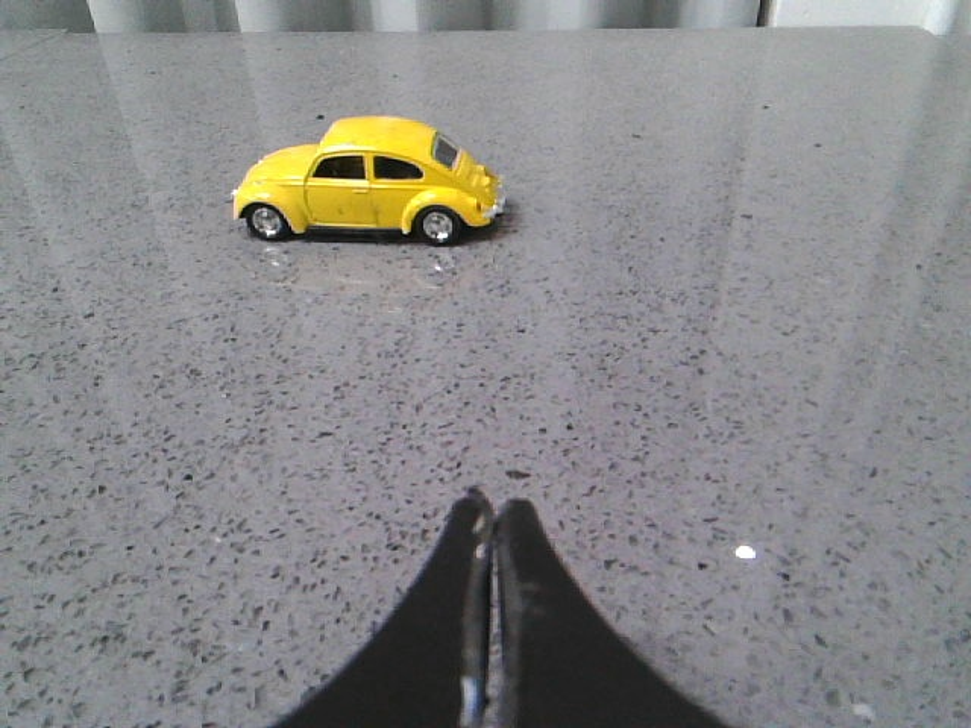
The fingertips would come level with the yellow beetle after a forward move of 197 mm.
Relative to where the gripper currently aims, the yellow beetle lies 40 mm left and 33 mm up.
